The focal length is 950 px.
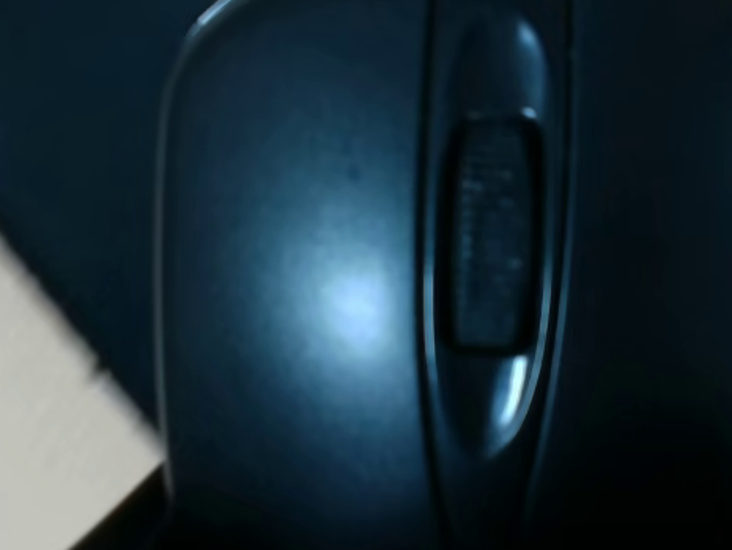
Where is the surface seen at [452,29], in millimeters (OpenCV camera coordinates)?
(8, -21, 82)

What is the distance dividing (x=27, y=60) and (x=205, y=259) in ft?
0.30

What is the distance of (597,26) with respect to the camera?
0.272 feet

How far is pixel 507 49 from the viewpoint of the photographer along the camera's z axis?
0.08 meters

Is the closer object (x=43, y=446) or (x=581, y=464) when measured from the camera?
(x=581, y=464)

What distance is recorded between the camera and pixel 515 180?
0.08m

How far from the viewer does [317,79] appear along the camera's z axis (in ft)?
0.28

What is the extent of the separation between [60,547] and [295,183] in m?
0.12

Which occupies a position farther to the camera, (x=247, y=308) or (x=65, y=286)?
(x=65, y=286)

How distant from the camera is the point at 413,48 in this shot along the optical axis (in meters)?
0.08

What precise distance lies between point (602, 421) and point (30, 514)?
0.417ft

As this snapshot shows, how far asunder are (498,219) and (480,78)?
0.49 inches

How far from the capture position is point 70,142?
165 mm

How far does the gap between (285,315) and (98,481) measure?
10.5 cm

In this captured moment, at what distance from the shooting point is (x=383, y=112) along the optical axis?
0.272ft

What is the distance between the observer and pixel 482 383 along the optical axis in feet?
0.28

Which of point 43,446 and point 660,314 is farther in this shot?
point 43,446

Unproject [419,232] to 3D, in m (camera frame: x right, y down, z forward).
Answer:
(0.005, -0.004, 0.083)

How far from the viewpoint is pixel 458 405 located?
0.08m

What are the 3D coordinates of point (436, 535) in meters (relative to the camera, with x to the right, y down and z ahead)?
(0.006, 0.023, 0.085)
